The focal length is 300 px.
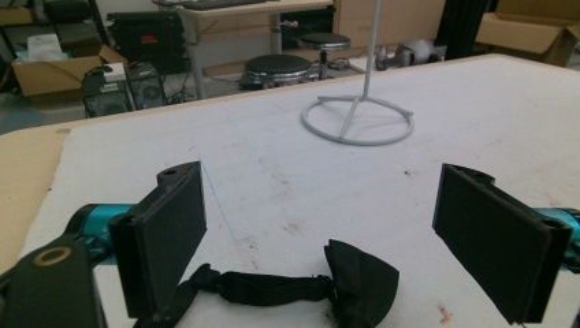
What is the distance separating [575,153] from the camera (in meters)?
0.30

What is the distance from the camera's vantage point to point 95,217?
0.07 meters

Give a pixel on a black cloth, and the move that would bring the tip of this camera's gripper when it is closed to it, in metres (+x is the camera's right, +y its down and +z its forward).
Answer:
[294,287], offset (-0.007, 0.062, 0.053)

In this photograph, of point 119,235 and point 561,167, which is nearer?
point 119,235

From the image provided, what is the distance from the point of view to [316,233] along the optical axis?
21.6 centimetres

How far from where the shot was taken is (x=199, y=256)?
0.654ft

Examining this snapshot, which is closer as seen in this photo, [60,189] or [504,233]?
[504,233]

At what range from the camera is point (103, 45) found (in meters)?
2.19

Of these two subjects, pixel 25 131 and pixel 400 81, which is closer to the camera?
pixel 25 131

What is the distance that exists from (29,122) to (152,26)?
3.813 ft

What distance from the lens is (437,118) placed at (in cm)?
37.7

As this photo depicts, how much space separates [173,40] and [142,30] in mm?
226

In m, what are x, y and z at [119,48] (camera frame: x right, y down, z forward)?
(-1.356, -0.920, 2.343)

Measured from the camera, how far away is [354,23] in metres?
2.59

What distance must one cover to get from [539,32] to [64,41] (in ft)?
10.01

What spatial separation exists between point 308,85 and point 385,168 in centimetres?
25.9

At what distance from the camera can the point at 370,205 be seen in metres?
0.24

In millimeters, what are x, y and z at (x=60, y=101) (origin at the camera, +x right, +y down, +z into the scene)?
(-1452, -395, 1864)
